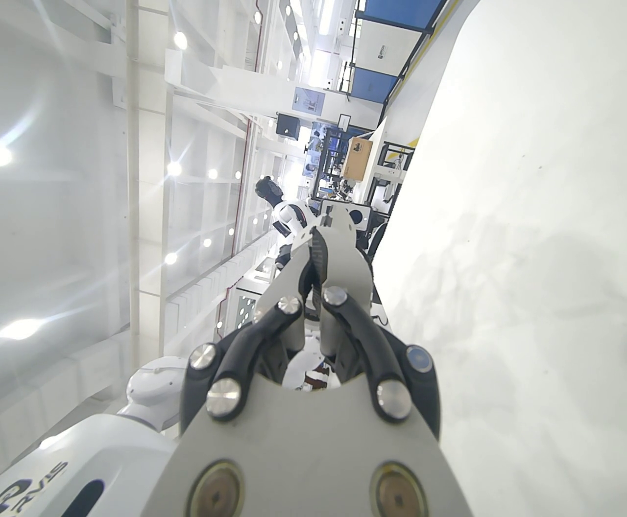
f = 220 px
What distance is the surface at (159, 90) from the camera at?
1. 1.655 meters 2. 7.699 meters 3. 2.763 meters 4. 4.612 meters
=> 3. 2.763 meters
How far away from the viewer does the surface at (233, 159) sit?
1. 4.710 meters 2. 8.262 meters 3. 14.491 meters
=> 1. 4.710 meters
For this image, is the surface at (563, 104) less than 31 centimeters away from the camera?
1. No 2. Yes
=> 2. Yes
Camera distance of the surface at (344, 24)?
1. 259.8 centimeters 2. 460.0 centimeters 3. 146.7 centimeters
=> 2. 460.0 centimeters
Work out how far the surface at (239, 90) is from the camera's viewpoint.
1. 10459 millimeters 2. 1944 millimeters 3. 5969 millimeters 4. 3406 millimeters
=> 4. 3406 millimeters
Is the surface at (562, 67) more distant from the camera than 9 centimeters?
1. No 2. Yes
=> 2. Yes
